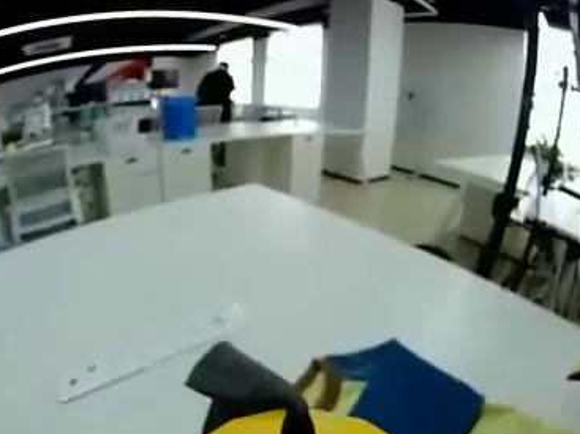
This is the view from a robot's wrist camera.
Query: What's the distance to the long white strip @ x=149, y=354 from the camera position?
Result: 0.38m
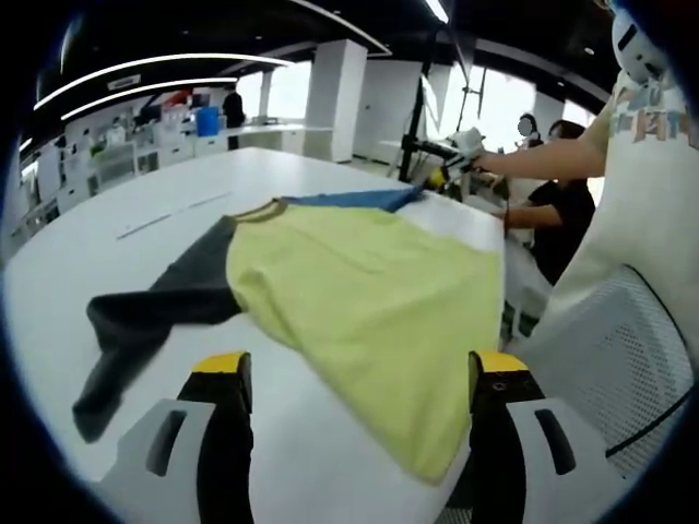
Query: What's the distance to the surface at x=224, y=109 from the camera position?
Result: 3.16m
